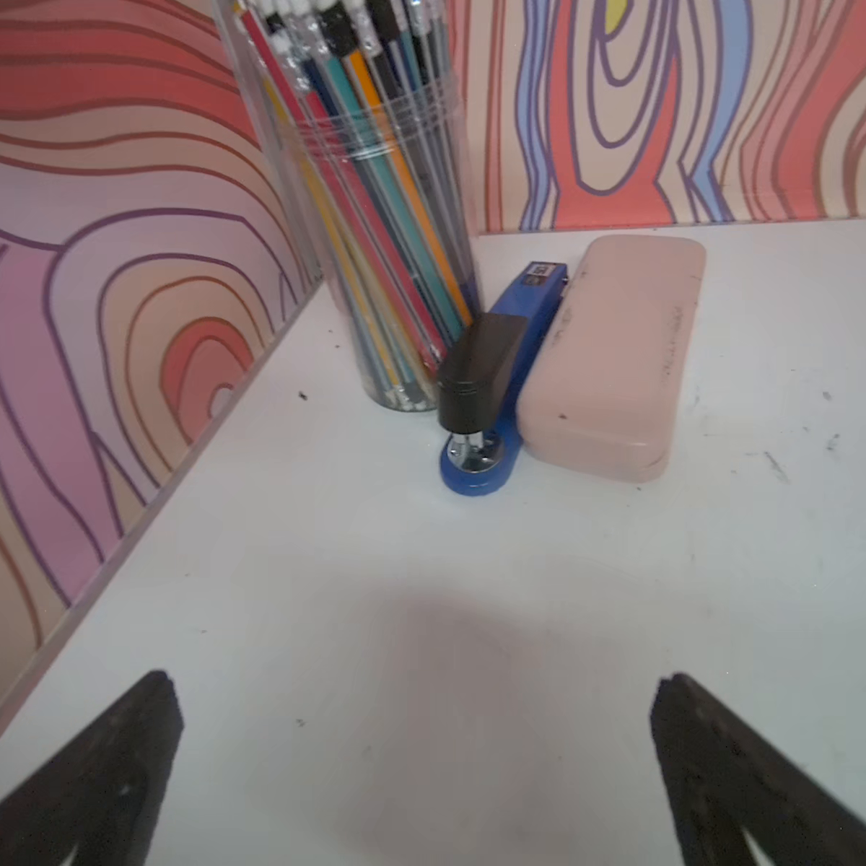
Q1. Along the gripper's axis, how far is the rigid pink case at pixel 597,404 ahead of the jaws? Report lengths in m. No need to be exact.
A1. 0.14

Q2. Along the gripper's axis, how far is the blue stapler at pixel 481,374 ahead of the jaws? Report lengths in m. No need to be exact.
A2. 0.13

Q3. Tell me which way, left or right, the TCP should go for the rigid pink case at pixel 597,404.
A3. right

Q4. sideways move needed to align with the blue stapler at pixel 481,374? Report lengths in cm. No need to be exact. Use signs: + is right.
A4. 3

